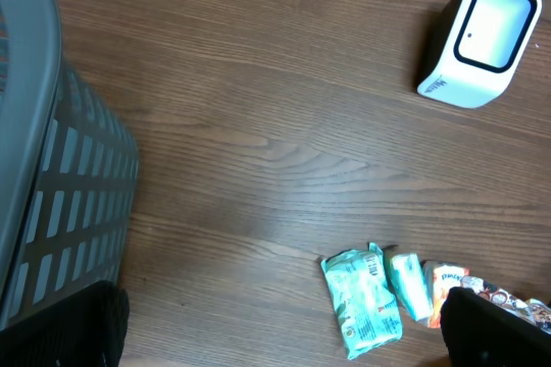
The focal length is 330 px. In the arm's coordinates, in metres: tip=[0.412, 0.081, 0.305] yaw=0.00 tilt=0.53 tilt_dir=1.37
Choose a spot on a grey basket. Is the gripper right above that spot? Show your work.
Grey basket: pixel (81, 181)
Spot straight below the gripper: (250, 226)
Error right in the picture ≈ -0.113 m
Error up in the picture ≈ 0.041 m
Picture right, in the arm's axes = (cos(yaw), sin(yaw)) = (cos(0.00), sin(0.00)) = (1.000, 0.000)
Picture up, in the arm's axes = (-sin(yaw), cos(yaw)) = (0.000, 1.000)
Move = error right · picture right + error up · picture up = -0.113 · (1.000, 0.000) + 0.041 · (0.000, 1.000) = (-0.113, 0.041) m
New position = tip + move = (0.412, 0.081) + (-0.113, 0.041) = (0.299, 0.122) m
Distance to move = √((-0.113)² + 0.041²) = 0.120 m
Lined up (within 0.02 m)? 0.120 ≥ 0.02, so no
